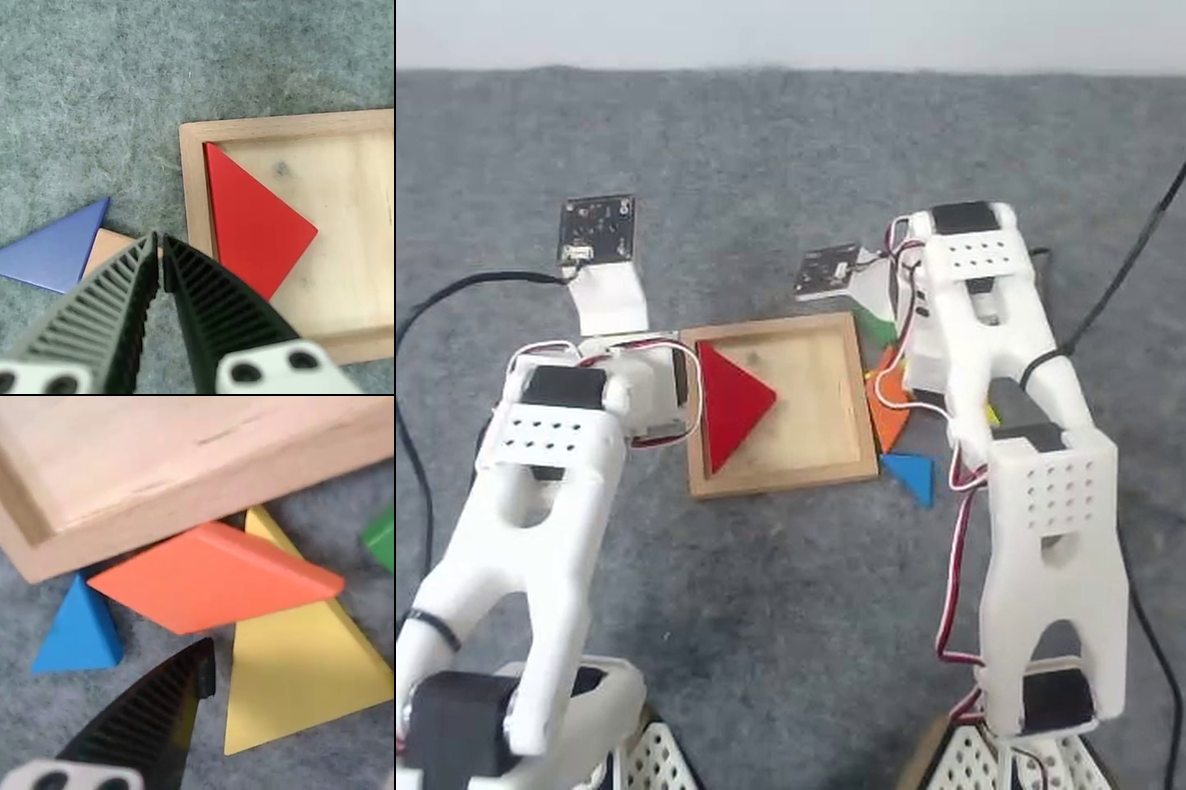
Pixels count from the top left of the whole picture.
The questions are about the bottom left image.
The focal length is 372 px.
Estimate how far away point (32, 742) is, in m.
0.17
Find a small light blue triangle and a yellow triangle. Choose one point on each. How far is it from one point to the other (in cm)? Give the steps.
Small light blue triangle: pixel (75, 633), depth ~ 12.1 cm
Yellow triangle: pixel (303, 683), depth ~ 11.6 cm
Difference in the image plane ~ 7.4 cm
Depth difference = 12.1 - 11.6 = 0.5 cm
Straight-line distance = sqrt(difference in the image plane**2 + depth difference**2) = sqrt(7.4**2 + 0.5**2) = 7.4 cm
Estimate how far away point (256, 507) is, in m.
0.09
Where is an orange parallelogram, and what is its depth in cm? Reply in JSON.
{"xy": [211, 580], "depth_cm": 9.9}
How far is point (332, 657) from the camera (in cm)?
11.0
